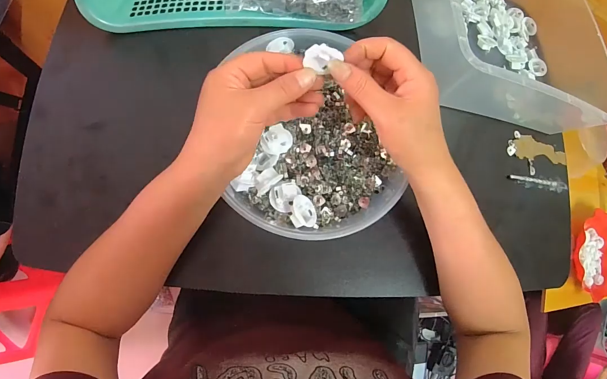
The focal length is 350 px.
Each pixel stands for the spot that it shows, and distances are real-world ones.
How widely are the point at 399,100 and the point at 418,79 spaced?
2.7 cm

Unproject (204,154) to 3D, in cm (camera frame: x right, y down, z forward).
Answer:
(-7.6, -2.8, 25.9)

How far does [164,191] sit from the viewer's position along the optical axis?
0.860 ft

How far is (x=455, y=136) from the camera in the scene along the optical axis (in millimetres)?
413

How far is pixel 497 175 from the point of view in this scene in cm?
41.8

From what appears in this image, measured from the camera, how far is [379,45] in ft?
0.85

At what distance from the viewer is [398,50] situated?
0.837 feet

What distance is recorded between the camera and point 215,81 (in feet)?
0.86

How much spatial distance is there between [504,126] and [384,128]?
0.28 meters

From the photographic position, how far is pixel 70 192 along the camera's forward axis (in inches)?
13.69

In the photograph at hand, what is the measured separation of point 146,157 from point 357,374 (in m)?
0.32

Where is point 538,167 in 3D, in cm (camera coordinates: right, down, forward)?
(35.3, -3.9, 42.7)

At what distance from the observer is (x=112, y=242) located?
0.27 metres

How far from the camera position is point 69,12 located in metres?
0.38

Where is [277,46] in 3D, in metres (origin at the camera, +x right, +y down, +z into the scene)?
(-0.026, -0.161, 0.364)
